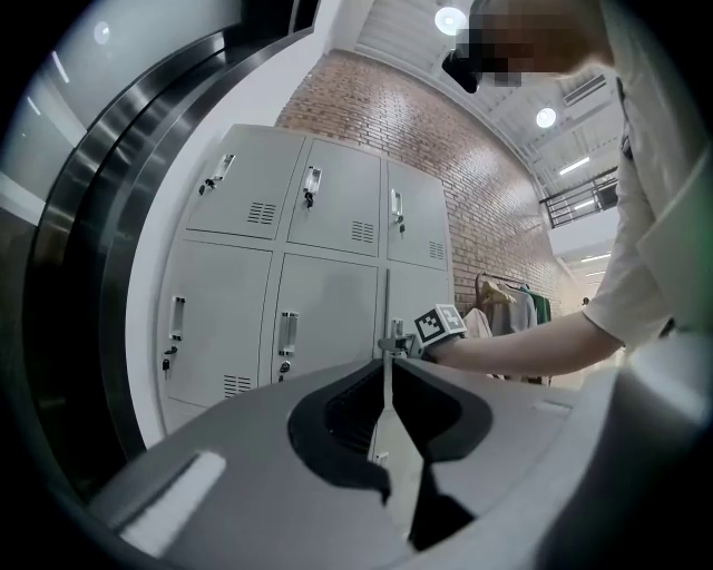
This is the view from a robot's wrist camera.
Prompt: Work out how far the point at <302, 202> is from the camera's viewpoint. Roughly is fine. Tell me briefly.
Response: I'd say 16 inches.

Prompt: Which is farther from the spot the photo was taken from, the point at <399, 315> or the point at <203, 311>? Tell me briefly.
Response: The point at <399, 315>, I'd say.

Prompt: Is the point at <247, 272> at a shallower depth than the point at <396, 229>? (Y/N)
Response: Y

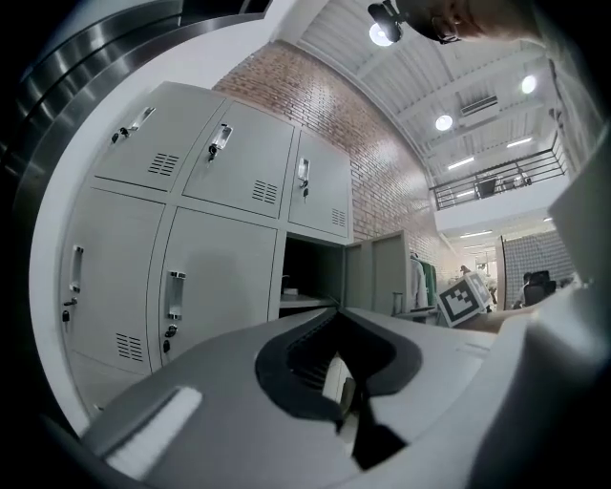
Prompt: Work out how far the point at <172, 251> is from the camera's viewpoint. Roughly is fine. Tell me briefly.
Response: I'd say 9 inches.

